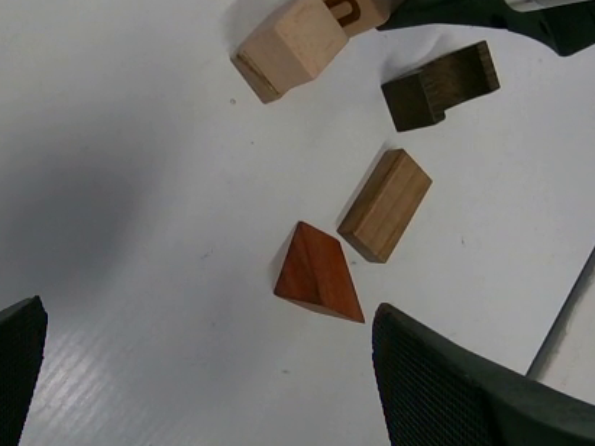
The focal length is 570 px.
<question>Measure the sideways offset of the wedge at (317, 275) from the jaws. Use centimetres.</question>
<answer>right by 4.8 cm</answer>
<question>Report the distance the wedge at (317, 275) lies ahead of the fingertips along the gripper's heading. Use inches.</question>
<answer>~3.2 in</answer>
